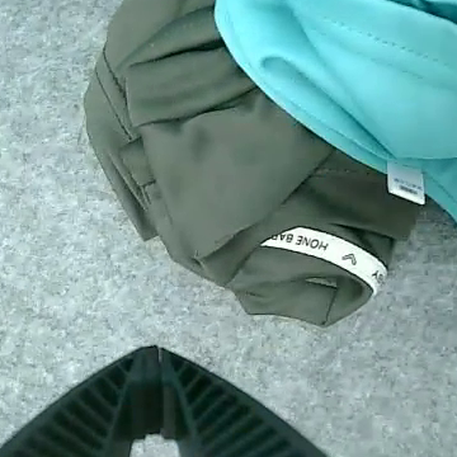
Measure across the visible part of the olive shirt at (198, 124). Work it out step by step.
Physical size ≈ 14.5 cm
Edges: (111, 20), (353, 311)
Size in the image = √((353 - 111)² + (311 - 20)²) = 378 px
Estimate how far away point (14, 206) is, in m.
0.249
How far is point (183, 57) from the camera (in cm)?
19.1
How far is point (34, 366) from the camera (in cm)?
26.2
